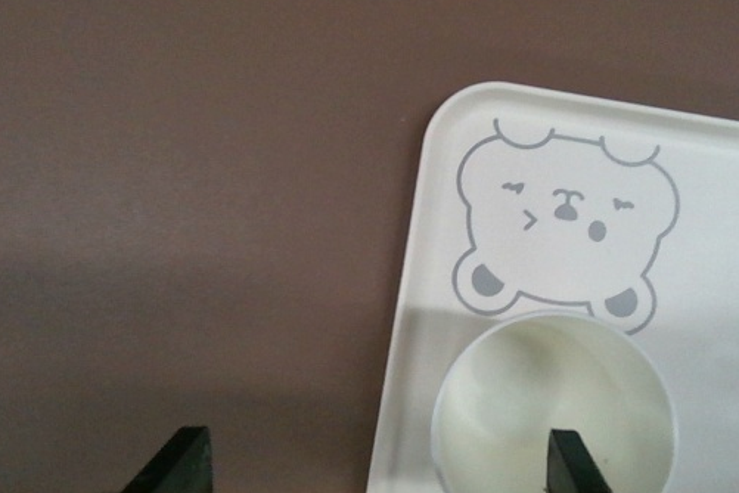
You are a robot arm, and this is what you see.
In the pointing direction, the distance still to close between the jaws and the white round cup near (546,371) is 0.091 metres.
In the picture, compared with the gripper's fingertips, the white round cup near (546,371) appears higher.
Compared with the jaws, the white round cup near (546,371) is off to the right.
